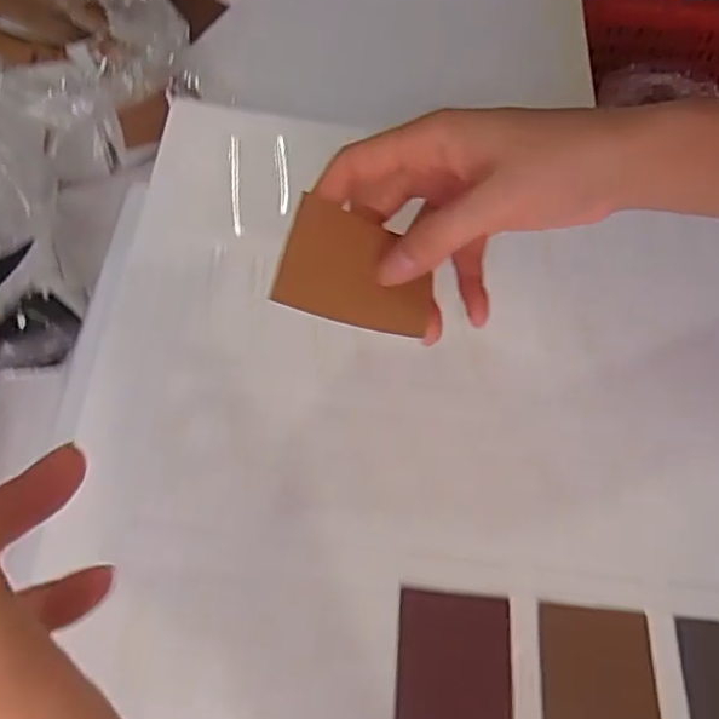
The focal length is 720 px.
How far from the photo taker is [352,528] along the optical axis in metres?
0.337

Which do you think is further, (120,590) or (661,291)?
(661,291)

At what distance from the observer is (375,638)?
0.318 metres

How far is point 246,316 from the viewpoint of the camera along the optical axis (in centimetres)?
37.0

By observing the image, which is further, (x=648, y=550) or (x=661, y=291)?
(x=661, y=291)

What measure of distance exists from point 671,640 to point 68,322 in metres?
0.325

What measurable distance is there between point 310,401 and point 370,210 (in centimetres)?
10.1

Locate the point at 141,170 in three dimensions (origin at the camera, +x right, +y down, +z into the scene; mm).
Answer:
(-140, -121, 442)

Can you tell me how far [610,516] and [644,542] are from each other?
0.018 meters

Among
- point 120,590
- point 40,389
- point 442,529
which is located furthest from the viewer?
point 40,389

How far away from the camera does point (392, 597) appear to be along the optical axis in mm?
325

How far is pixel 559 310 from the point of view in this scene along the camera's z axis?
388 mm

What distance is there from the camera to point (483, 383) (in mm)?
378

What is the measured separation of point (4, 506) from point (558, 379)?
281mm

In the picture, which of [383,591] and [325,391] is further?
[325,391]

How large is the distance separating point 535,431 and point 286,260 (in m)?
0.163

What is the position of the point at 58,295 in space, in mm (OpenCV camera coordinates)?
(-160, -35, 377)

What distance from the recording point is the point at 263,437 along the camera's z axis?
350 millimetres

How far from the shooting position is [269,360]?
36.5 centimetres

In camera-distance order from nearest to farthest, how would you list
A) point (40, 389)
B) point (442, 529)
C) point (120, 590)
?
point (120, 590), point (442, 529), point (40, 389)

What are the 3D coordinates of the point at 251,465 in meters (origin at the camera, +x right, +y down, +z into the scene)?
(-0.051, 0.048, 0.344)

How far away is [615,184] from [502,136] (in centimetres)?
4.9

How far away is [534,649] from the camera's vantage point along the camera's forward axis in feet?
1.051
